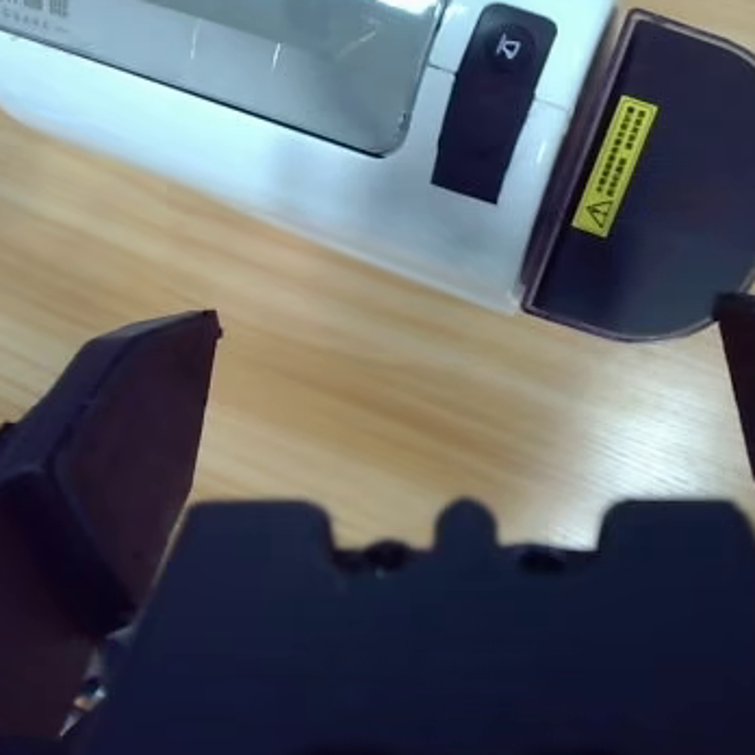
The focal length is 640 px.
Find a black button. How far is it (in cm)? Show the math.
Location: (493, 96)
Endpoints: (458, 191), (520, 10)
Span in pixels = sqrt((520 - 458)**2 + (191 - 10)**2) = 191 px
True span ~ 4.7 cm
Distance from the camera = focal length * true span / span in pixels = 640 * 4.7 / 191 = 15.7 cm
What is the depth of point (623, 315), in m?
0.219
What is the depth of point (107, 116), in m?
0.200
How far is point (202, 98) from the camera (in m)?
0.184
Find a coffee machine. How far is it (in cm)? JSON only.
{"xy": [337, 100], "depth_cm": 17.4}
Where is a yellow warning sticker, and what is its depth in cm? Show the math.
Location: (610, 168)
Endpoints: (588, 231), (640, 100)
Span in pixels = sqrt((640 - 588)**2 + (231 - 100)**2) = 141 px
True span ~ 4.6 cm
Distance from the camera = focal length * true span / span in pixels = 640 * 4.6 / 141 = 20.9 cm
